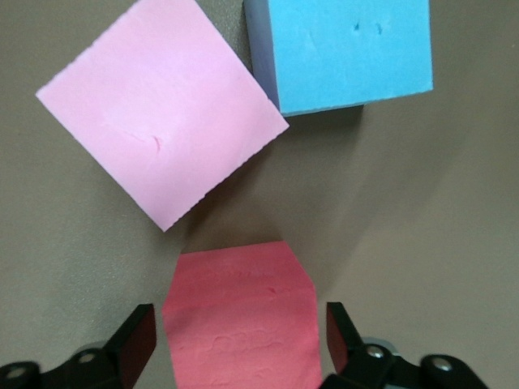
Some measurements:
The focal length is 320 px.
### Trimming the image from the top edge downward, which of the red block at 243,315 or the pink block at 162,110 stays visible longer?
the red block

### If the arm is centered on the red block at 243,315 and needs to be centered on the blue block at 340,49, does it move left or right in the camera view?
right

### Which side of the pink block at 162,110, left or right from the camera's view, is nearer to the blue block at 340,49 for a hand to reach in?
right

